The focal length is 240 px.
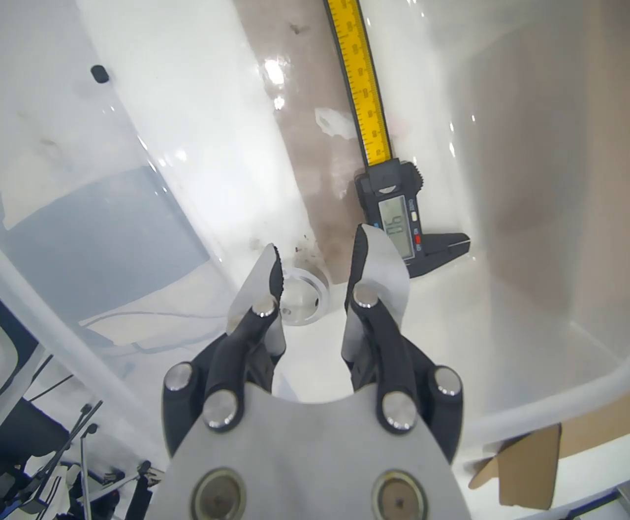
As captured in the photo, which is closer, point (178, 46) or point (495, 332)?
point (178, 46)

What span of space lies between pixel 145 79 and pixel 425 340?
261 millimetres

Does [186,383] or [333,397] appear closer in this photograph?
[186,383]

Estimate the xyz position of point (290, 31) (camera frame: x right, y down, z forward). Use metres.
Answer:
(-0.012, -0.111, 0.113)

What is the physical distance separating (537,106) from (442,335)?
162 millimetres

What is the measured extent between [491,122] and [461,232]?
0.065 metres

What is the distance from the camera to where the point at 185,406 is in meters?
0.061

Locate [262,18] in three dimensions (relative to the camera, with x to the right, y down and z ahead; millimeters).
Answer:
(-26, -117, 111)

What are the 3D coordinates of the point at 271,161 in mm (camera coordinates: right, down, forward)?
(-25, -53, 139)

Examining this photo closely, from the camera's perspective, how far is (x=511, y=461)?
22.7 cm

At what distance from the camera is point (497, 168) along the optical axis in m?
0.127

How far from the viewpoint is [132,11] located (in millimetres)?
110

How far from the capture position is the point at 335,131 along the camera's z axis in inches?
5.16

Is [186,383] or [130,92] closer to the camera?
[186,383]

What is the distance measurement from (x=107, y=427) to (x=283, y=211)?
2.241m

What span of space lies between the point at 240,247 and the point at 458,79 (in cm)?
16.1

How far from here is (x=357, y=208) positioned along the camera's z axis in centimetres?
14.8

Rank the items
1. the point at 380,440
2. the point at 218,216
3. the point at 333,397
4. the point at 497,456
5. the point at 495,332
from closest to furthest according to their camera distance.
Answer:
the point at 380,440, the point at 218,216, the point at 495,332, the point at 333,397, the point at 497,456

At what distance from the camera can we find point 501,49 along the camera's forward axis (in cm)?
10.5

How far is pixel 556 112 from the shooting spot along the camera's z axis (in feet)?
0.321

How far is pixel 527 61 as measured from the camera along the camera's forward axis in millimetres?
101

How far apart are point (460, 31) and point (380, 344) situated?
0.152 meters

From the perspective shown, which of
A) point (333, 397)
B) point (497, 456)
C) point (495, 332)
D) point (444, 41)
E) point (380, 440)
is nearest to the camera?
point (380, 440)
